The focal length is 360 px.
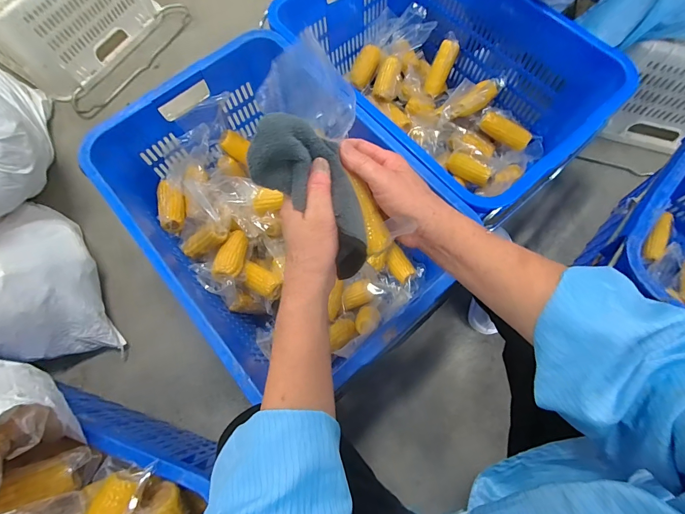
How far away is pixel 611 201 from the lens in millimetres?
851

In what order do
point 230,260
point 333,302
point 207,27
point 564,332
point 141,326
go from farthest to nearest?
point 207,27 > point 141,326 > point 333,302 > point 230,260 > point 564,332

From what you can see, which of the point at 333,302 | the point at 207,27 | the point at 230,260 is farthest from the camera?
the point at 207,27

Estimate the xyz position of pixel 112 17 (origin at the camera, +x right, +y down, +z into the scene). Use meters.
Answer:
(-0.633, -0.661, 0.980)

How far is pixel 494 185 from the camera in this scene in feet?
2.513

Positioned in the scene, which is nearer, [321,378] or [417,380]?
[321,378]

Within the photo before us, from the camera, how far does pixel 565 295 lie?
11.38 inches

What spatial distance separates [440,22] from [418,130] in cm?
26.7

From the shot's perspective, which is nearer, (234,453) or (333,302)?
(234,453)

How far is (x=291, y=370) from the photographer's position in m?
0.303

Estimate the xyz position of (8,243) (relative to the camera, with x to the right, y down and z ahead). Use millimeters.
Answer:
(-643, -26, 683)

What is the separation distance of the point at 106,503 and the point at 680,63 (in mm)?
1233

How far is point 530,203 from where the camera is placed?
88.1 cm

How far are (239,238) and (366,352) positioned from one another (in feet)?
1.162

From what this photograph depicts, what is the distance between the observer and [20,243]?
0.693m

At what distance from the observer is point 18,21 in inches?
32.36

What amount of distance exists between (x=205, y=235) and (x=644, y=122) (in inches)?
41.85

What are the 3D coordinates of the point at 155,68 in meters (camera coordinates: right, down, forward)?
(-0.537, -0.542, 1.021)

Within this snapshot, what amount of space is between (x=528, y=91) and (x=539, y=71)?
5.1 cm

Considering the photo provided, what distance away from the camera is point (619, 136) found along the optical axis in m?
0.921

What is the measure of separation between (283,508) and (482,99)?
0.856m

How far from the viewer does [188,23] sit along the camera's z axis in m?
1.057
